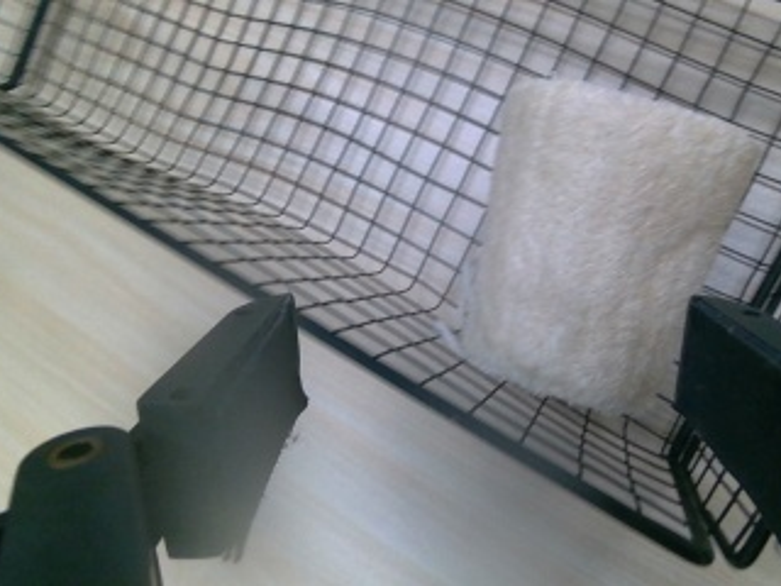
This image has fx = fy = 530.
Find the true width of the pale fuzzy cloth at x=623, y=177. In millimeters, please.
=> About 55 millimeters.
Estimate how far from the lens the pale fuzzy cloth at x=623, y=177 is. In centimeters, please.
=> I'd estimate 12 centimeters.
